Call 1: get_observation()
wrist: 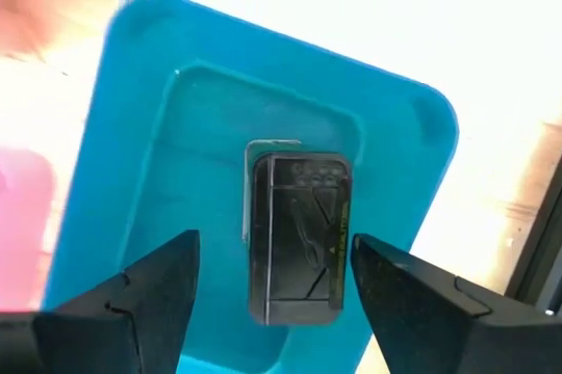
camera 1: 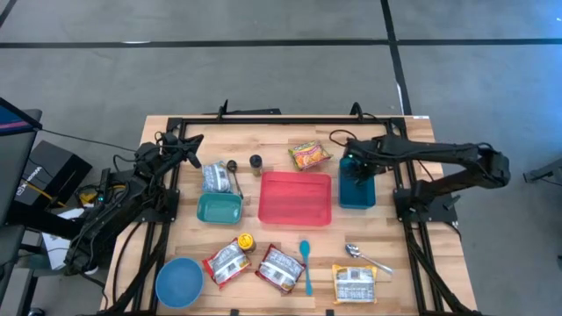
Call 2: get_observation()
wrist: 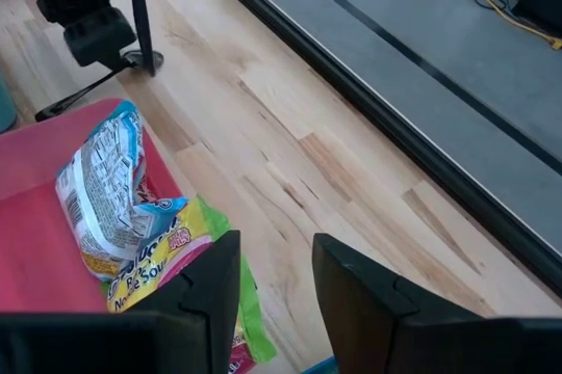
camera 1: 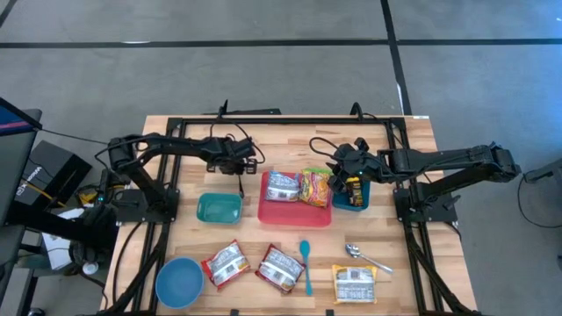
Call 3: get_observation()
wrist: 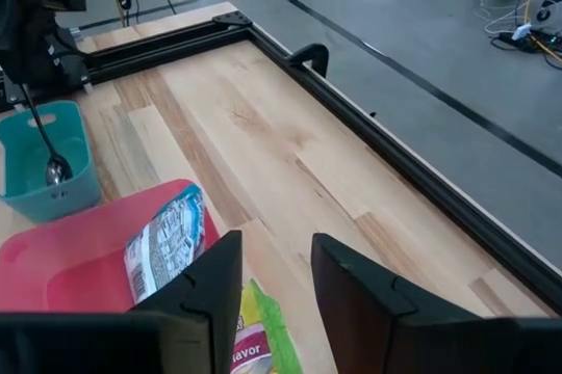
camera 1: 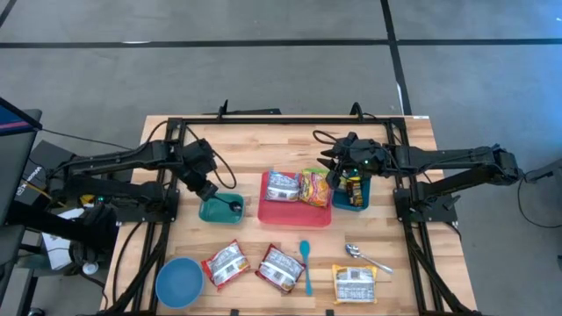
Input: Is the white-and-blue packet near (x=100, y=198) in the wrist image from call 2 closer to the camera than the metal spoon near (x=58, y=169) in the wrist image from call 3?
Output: yes
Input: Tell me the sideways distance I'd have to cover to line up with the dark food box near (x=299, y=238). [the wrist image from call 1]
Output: right: 0.6 cm
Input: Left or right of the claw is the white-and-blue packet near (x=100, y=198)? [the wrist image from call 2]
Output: left
